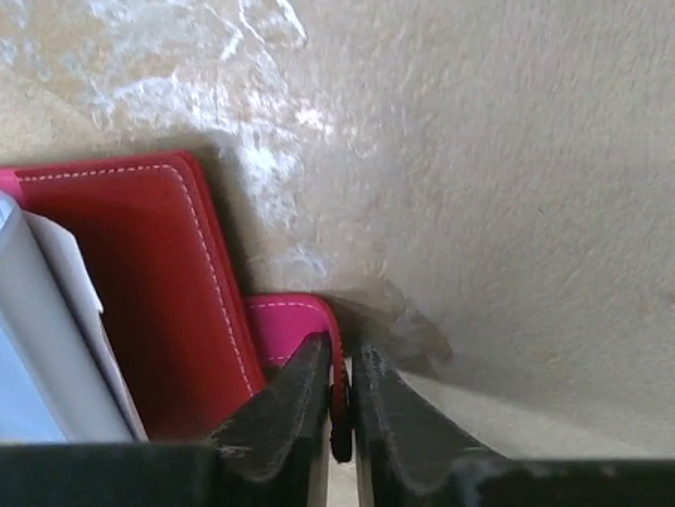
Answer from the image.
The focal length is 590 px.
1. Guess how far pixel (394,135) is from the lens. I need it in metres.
Approximately 0.121 m.
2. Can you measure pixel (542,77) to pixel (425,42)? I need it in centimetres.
~2.2 cm
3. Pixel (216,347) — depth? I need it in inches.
It's roughly 6.2 in from the lens.
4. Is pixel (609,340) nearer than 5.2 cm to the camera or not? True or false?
False
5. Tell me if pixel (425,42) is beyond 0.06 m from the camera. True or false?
True
